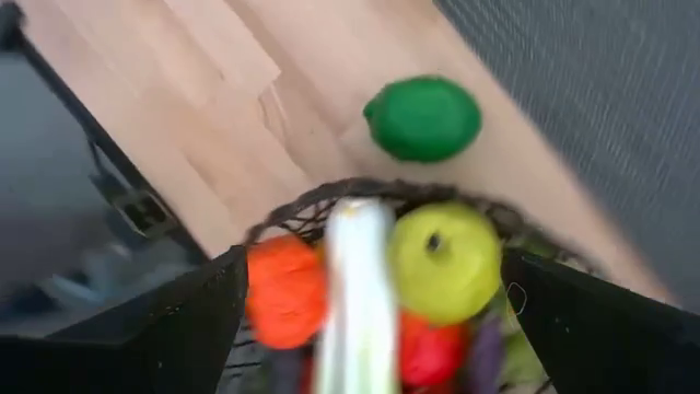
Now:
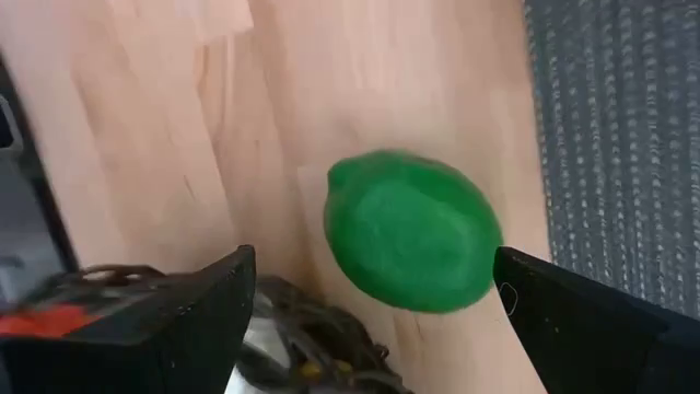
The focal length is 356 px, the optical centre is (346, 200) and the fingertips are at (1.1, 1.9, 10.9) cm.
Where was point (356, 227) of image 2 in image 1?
[391, 123]
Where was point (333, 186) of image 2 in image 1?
[368, 118]
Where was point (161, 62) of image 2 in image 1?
[236, 122]
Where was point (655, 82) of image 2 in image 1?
out of view
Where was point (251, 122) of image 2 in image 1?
[304, 125]
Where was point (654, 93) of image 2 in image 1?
out of view
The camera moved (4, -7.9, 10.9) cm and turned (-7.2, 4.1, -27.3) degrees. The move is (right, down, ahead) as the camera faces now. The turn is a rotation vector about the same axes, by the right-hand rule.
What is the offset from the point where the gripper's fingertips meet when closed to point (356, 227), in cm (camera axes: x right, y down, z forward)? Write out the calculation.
Match in image 1: (391, 123)
Lens distortion: small
Corrected for the turn = (391, 123) rotated by (7.2, -4.1, 27.3) degrees = (409, 102)
Shift in y = 102 - 227 = -125 px
Pixels from centre = 102 - 200 = -98 px
Depth = (focal length * move down - pixels from centre * move ahead) / shift = (356 * (-7.9) - (-98) * 10.9) / (-125) = (-2812.4 - (-1068.2)) / (-125) = -1744.2 / (-125) = 14.0 cm
Right of the camera = (x - centre x) * depth / focal length = (356 - 346) * 14.0 / 356 = 0.4 cm
Down from the camera = (y - centre y) * depth / focal length = (227 - 200) * 14.0 / 356 = 1.1 cm
Offset = (right, down, depth) - fingertips = (0.4, 1.1, 14.0) - (1.1, 1.9, 10.9) = (-0.7, -0.8, 3.1) cm
Would the fingertips close on that exact spot? no
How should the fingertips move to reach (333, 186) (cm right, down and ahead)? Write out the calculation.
Match in image 1: (368, 118)
Lens distortion: small
Corrected for the turn = (368, 118) rotated by (7.2, -4.1, 27.3) degrees = (391, 86)
Shift in y = 86 - 186 = -100 px
Pixels from centre = 86 - 200 = -114 px
Depth = (focal length * move down - pixels from centre * move ahead) / shift = (356 * (-7.9) - (-114) * 10.9) / (-100) = (-2812.4 - (-1242.6)) / (-100) = -1569.8 / (-100) = 15.7 cm
Right of the camera = (x - centre x) * depth / focal length = (333 - 346) * 15.7 / 356 = -0.6 cm
Down from the camera = (y - centre y) * depth / focal length = (186 - 200) * 15.7 / 356 = -0.6 cm
Offset = (right, down, depth) - fingertips = (-0.6, -0.6, 15.7) - (1.1, 1.9, 10.9) = (-1.7, -2.5, 4.8) cm
Would the fingertips close on that exact spot? no
